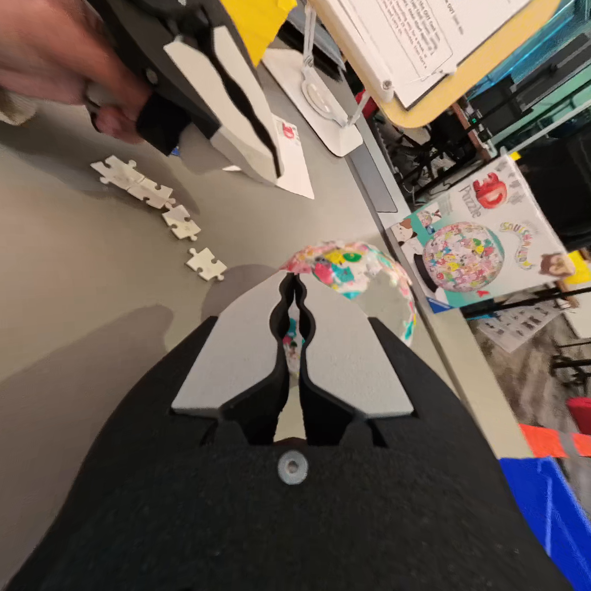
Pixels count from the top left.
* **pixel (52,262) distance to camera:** 17 centimetres
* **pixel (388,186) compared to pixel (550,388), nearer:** pixel (388,186)
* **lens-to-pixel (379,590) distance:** 4 centimetres
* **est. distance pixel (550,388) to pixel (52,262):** 428 centimetres
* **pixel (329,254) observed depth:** 17 centimetres
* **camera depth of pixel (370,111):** 229 centimetres
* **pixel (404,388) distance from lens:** 7 centimetres
